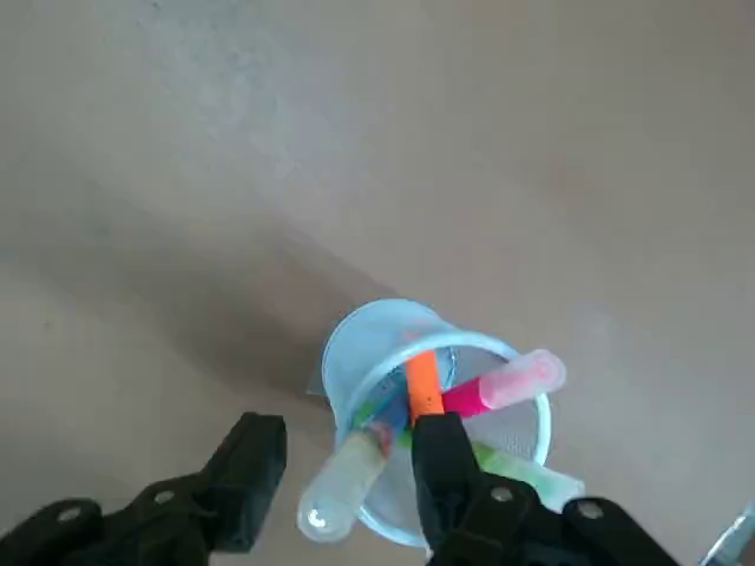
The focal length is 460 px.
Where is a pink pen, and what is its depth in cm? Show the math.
Location: (533, 374)
Edges: (497, 367), (510, 403)
Span in the image = √((510 − 497)² + (403 − 367)²) = 38 px
Real span ≈ 1.3 cm
Distance = focal length × real span / span in the image = 460 × 1.3 / 38 = 15.7 cm
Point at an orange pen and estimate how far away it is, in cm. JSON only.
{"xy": [422, 380], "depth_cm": 17.4}
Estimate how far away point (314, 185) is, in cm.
24.3
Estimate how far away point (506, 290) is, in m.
0.278
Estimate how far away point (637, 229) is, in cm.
29.2
